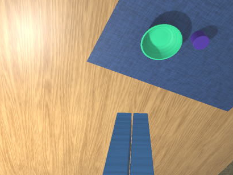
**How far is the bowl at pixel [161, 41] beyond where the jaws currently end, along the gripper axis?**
32.9 centimetres

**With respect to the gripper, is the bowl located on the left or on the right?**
Right

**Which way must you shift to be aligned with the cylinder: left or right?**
Right

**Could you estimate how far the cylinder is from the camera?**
43.7 centimetres

